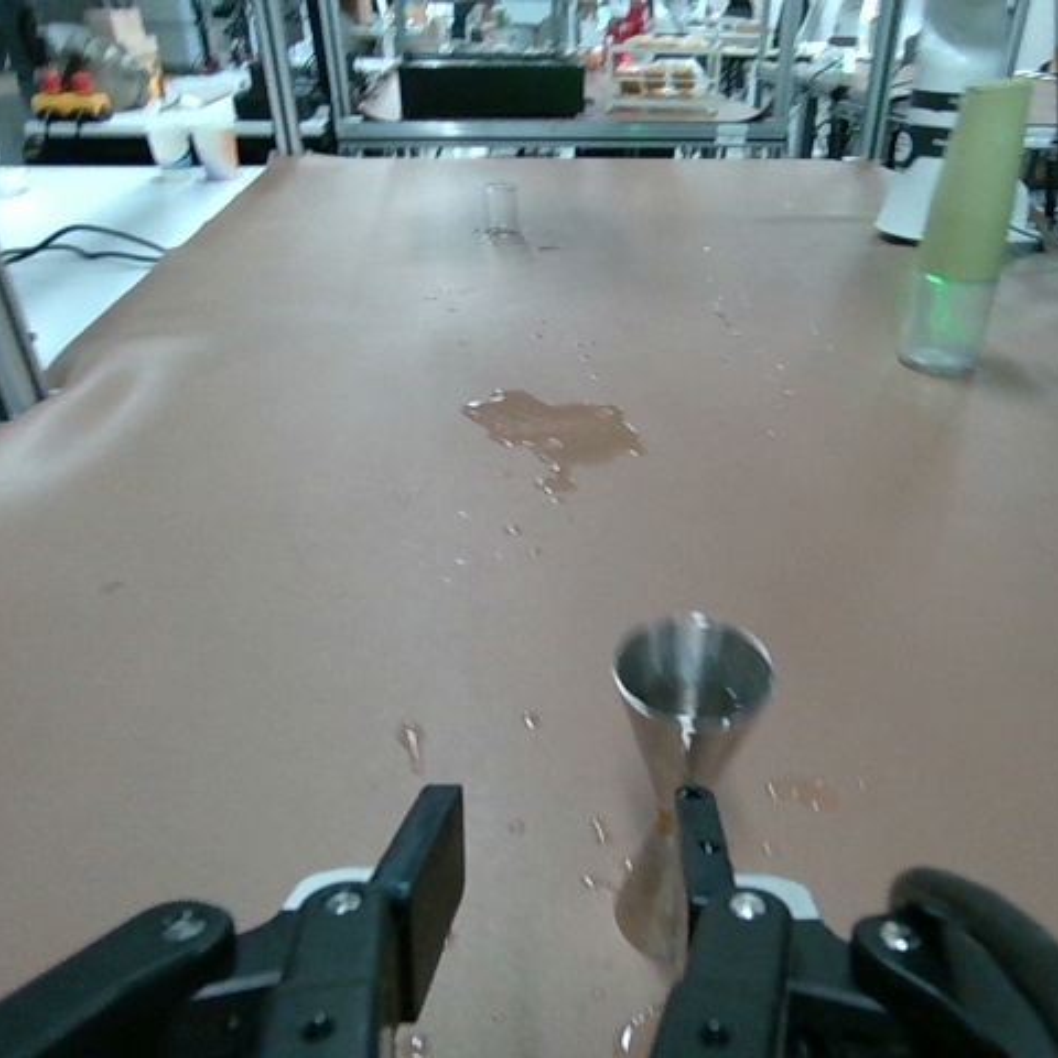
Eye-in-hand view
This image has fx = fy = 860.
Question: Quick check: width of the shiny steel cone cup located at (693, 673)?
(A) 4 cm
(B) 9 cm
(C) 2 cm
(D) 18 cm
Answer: (A) 4 cm

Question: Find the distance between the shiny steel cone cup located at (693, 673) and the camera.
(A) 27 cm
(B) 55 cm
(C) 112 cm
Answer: (A) 27 cm

